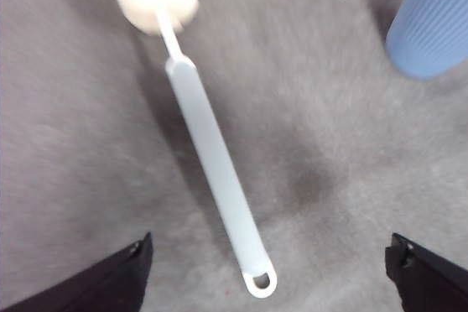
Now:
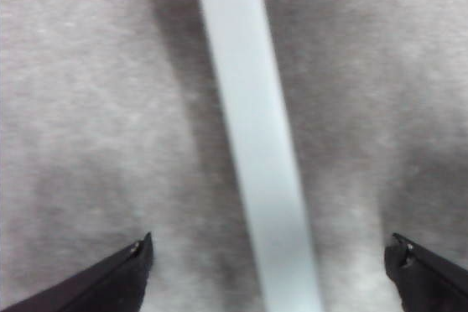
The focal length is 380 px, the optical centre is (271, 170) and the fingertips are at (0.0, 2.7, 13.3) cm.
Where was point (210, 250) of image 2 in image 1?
[199, 230]
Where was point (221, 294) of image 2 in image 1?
[210, 253]
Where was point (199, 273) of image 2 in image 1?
[195, 243]
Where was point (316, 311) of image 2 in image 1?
[260, 248]
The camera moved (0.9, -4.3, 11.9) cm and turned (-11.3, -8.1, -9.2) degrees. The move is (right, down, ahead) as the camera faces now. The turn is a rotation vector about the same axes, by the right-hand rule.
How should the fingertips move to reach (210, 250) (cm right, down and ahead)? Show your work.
Match in image 1: (199, 230)
Lens distortion: small
Corrected for the turn = (199, 230) rotated by (11.3, 8.1, 9.2) degrees = (251, 147)
Disparity in y = 147 - 250 = -103 px
Pixels from centre = 147 - 170 = -23 px
Depth = (focal length · move down - pixels from centre · move ahead) / disparity = (380 · (-4.3) - (-23) · 11.9) / (-103) = (-1634 - (-273.7)) / (-103) = -1360.3 / (-103) = 13.2 cm
Right of the camera = (x - centre x) · depth / focal length = (210 - 271) · 13.2 / 380 = -2.1 cm
Down from the camera = (y - centre y) · depth / focal length = (250 - 170) · 13.2 / 380 = 2.8 cm
Offset = (right, down, depth) - fingertips = (-2.1, 2.8, 13.2) - (0.0, 2.7, 13.3) = (-2.1, 0.1, -0.1) cm
Would closing now pinch that exact spot? maybe
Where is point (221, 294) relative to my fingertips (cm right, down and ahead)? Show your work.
Match in image 1: (210, 253)
Lens distortion: small
Corrected for the turn = (210, 253) rotated by (11.3, 8.1, 9.2) degrees = (259, 170)
Disparity in y = 170 - 294 = -124 px
Pixels from centre = 170 - 170 = 0 px
Depth = (focal length · move down - pixels from centre · move ahead) / disparity = (380 · (-4.3) - 0 · 11.9) / (-124) = (-1634 - 0) / (-124) = -1634 / (-124) = 13.2 cm
Right of the camera = (x - centre x) · depth / focal length = (221 - 271) · 13.2 / 380 = -1.7 cm
Down from the camera = (y - centre y) · depth / focal length = (294 - 170) · 13.2 / 380 = 4.3 cm
Offset = (right, down, depth) - fingertips = (-1.7, 4.3, 13.2) - (0.0, 2.7, 13.3) = (-1.7, 1.6, -0.1) cm
Would closing now pinch that exact spot? maybe
